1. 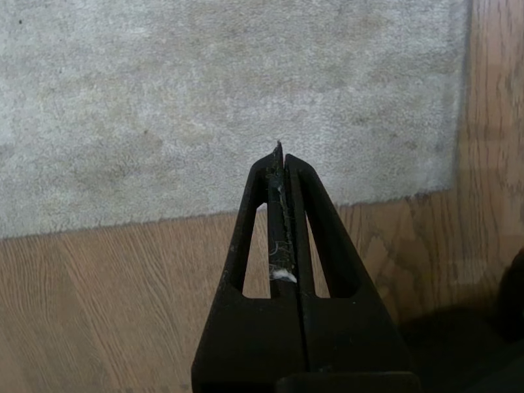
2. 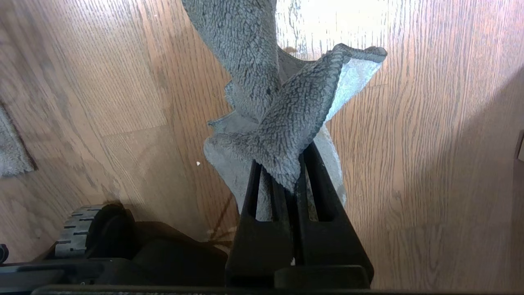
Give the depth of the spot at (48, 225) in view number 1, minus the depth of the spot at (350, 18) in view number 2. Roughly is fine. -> 111mm.
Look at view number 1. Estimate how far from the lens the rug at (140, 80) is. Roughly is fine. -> 434mm.
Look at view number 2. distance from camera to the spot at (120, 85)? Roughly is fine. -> 438mm.
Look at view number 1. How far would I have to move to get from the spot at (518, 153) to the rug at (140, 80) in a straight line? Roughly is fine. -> 425mm.
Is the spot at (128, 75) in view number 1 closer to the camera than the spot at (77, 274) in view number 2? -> No.
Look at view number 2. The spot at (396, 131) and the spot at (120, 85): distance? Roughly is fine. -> 487mm.
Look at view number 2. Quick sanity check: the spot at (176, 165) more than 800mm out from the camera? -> No.
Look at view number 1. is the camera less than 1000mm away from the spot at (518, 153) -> Yes.
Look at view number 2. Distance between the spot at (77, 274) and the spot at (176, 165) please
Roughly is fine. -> 218mm.
